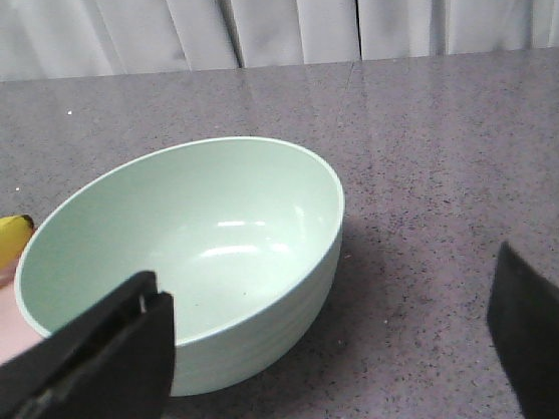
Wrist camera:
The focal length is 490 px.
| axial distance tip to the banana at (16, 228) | 28.1 centimetres |
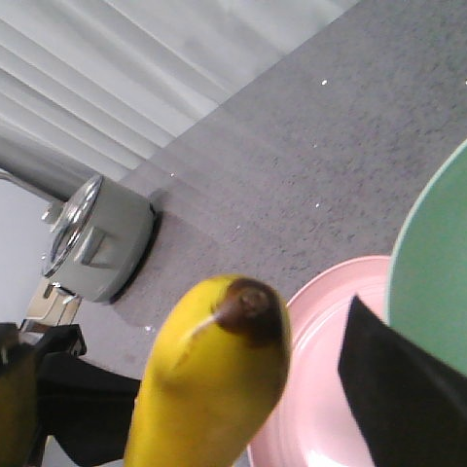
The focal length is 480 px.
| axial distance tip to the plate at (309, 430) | 19.0 centimetres |
